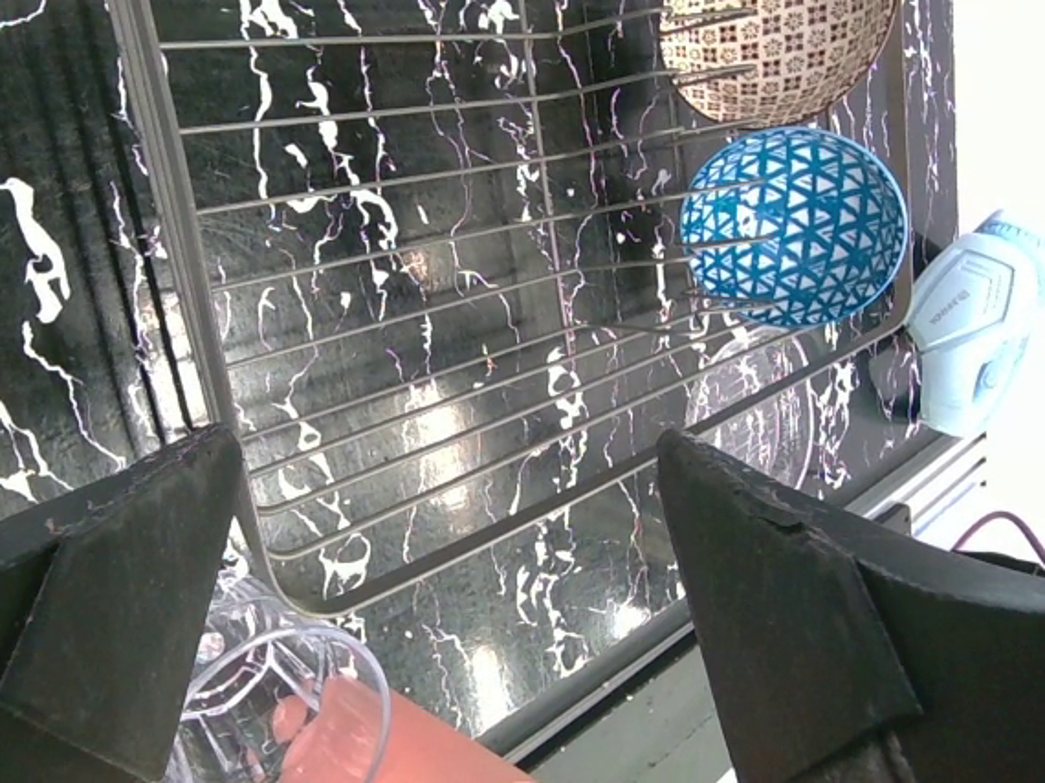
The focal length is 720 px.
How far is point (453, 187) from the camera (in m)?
0.36
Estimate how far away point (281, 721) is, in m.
0.33
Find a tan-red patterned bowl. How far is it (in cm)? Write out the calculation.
Position in the image: (783, 22)
Edges: (658, 29), (883, 46)
Size in pixels = sqrt((883 - 658)**2 + (46 - 29)**2) = 226 px
Real size ~ 11.4 cm
Depth = focal length * real size / size in pixels = 720 * 11.4 / 226 = 36.3 cm
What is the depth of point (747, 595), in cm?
10.6
